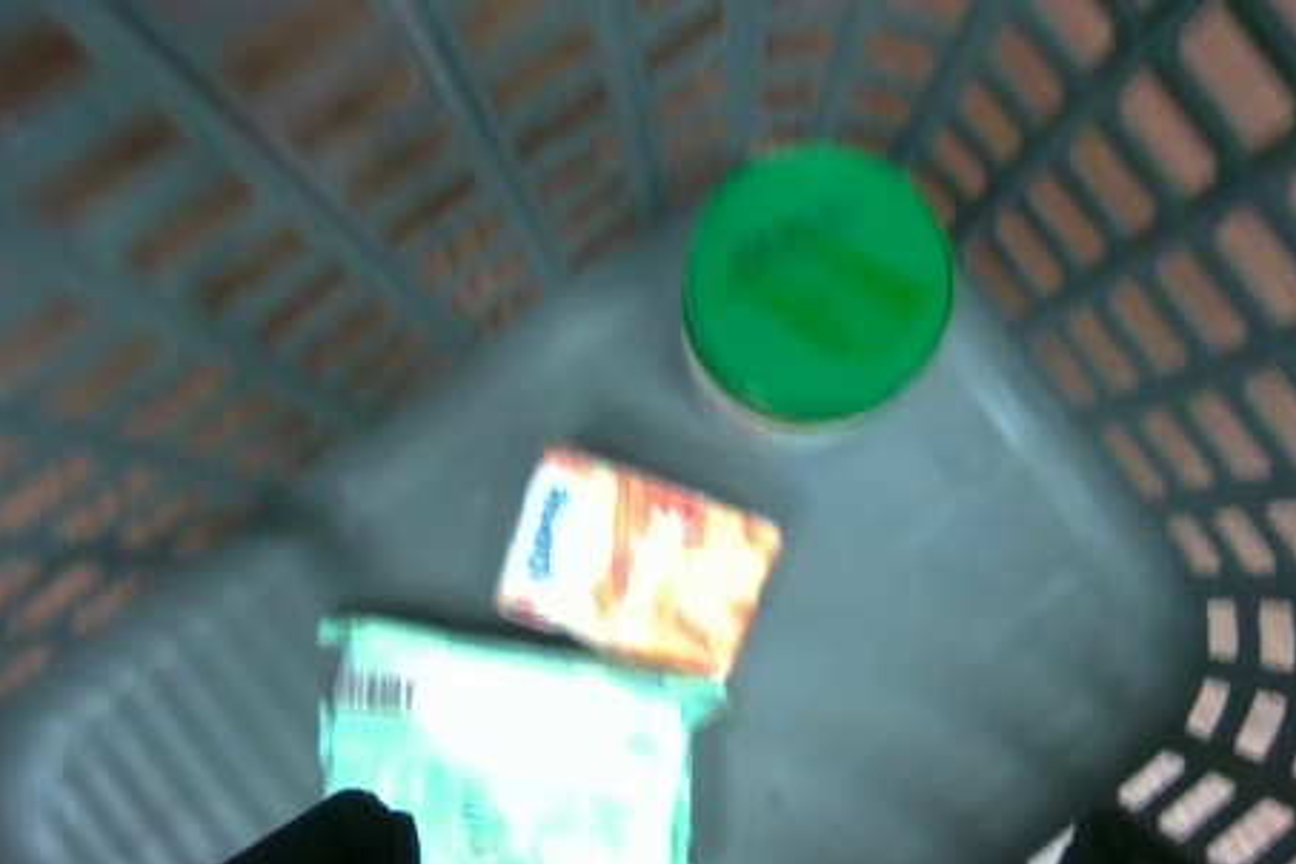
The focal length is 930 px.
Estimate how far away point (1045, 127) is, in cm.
22.4
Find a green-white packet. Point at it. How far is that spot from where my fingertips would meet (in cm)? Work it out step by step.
Where the fingertips would meet: at (721, 846), depth ≈ 9.5 cm
Green-white packet: at (507, 739), depth ≈ 27.4 cm
Forward = object depth − fingertip depth = 27.4 − 9.5 = 17.9 cm
Right of the fingertips ≈ -6.5 cm
Down from the fingertips ≈ 3.2 cm
Straight-line distance = √(forward² + right² + down²) = √(17.9² + (-6.5)² + 3.2²) = 19.3 cm
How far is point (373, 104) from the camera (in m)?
0.17
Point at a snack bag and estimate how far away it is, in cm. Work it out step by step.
Location: (642, 559)
Edge pixels: (518, 525), (753, 607)
Size in the image = √((753 − 518)² + (607 − 525)²) = 249 px
Physical size ≈ 7.3 cm
Distance from the camera = focal length × physical size ÷ size in the image = 930 × 7.3 ÷ 249 = 27.3 cm
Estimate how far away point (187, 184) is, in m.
0.16
